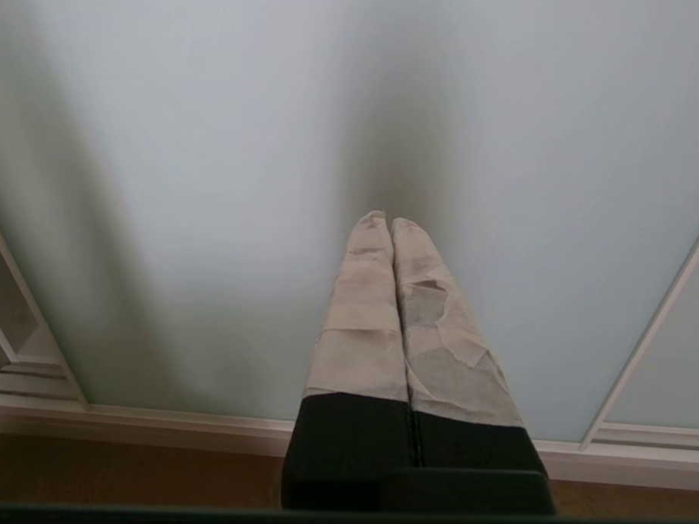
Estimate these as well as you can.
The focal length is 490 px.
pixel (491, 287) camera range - 59 cm
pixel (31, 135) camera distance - 49 cm
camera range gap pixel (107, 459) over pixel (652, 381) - 11 cm
